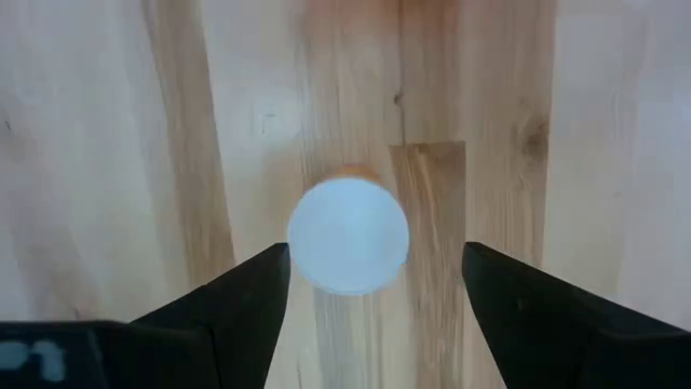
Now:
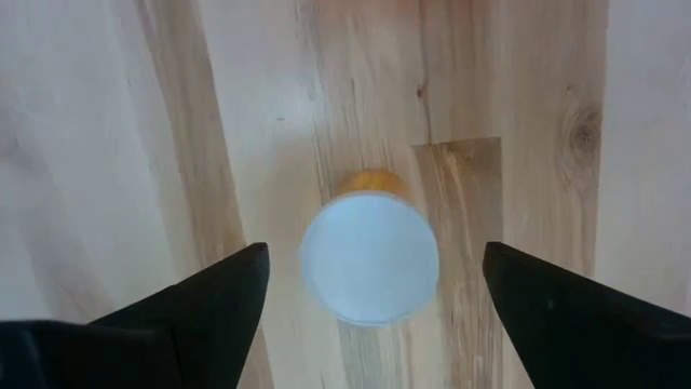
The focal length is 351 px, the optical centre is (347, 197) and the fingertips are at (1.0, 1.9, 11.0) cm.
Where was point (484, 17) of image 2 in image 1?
[453, 37]
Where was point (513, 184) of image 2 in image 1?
[475, 184]
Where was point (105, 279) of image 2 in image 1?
[95, 276]
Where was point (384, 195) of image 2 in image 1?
[366, 179]
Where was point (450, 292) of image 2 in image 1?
[418, 278]
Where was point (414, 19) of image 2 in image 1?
[393, 35]
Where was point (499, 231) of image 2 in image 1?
[462, 227]
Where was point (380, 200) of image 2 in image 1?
[361, 184]
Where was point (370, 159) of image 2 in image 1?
[350, 155]
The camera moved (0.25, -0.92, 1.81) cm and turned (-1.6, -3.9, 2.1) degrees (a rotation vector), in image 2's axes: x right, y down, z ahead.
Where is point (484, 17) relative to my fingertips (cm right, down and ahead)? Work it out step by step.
In image 1: (453, 37)
Lens distortion: small
Without the rotation = (453, 37) rotated by (1.6, 3.9, -2.1) degrees = (475, 17)
Shift in x = 475 - 484 = -9 px, too small to triangulate
Depth ≈ 14.9 cm
Right of the camera = (x - centre x) × depth / focal length = (484 - 347) × 14.9 / 351 = 5.8 cm
Down from the camera = (y - centre y) × depth / focal length = (17 - 197) × 14.9 / 351 = -7.6 cm
Offset = (right, down, depth) - fingertips = (5.8, -7.6, 14.9) - (1.0, 1.9, 11.0) = (4.8, -9.5, 3.9) cm
Would closing now pinch that exact spot? no
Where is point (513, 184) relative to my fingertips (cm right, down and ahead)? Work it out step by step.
In image 1: (475, 184)
Lens distortion: small
Without the rotation = (475, 184) rotated by (1.6, 3.9, -2.1) degrees = (502, 168)
Shift in y = 168 - 184 = -16 px
Pixels from centre = 168 - 197 = -29 px
Depth = (focal length × move down - pixels from centre × move ahead) / shift = (351 × (-0.92) - (-29) × 1.81) / (-16) = (-322.92 - (-52.49)) / (-16) = -270.43 / (-16) = 16.9 cm
Right of the camera = (x - centre x) × depth / focal length = (513 - 347) × 16.9 / 351 = 8.0 cm
Down from the camera = (y - centre y) × depth / focal length = (184 - 197) × 16.9 / 351 = -0.6 cm
Offset = (right, down, depth) - fingertips = (8.0, -0.6, 16.9) - (1.0, 1.9, 11.0) = (7.0, -2.5, 5.9) cm
Would closing now pinch that exact spot? no
